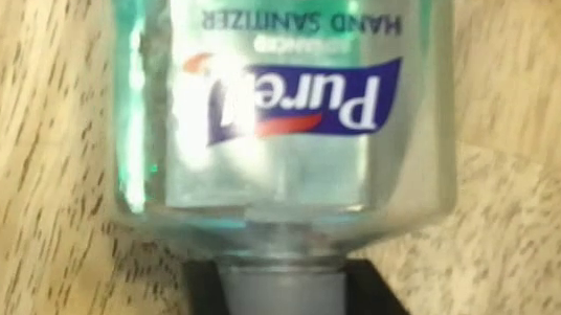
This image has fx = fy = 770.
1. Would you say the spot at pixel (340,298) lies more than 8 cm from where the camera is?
Yes.
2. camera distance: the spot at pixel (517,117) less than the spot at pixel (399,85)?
No.
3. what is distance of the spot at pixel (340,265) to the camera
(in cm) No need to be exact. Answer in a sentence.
The camera is 16 cm from the spot at pixel (340,265).
